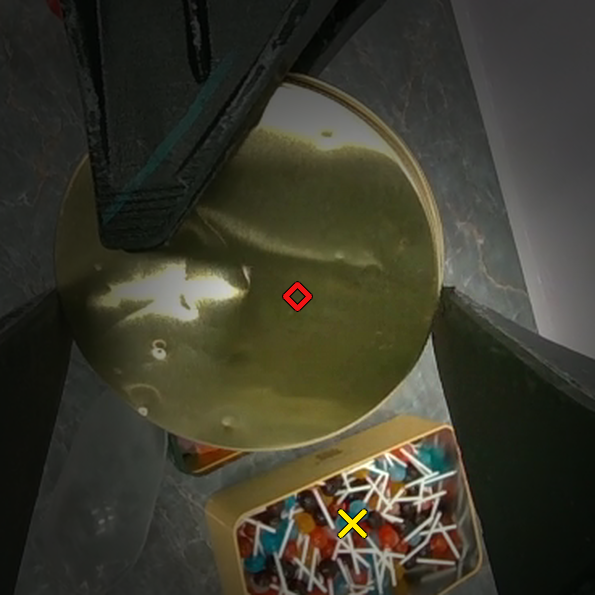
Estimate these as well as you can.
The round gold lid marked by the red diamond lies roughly 2.6 cm from the fingertips.
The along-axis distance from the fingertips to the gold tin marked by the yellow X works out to 4.5 cm.
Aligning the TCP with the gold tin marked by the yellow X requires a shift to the right.
